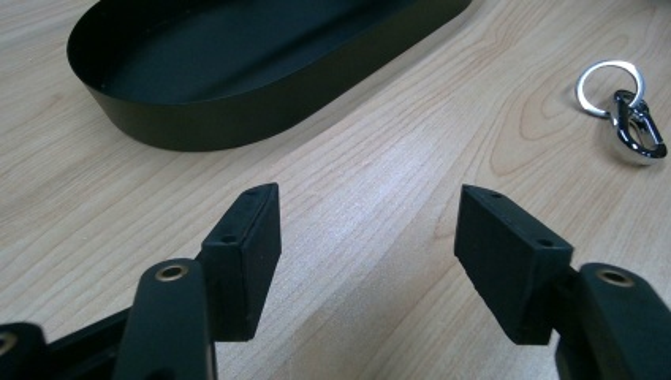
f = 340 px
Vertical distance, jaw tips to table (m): 0.031
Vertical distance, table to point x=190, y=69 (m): 0.000
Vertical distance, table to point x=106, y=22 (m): 0.027
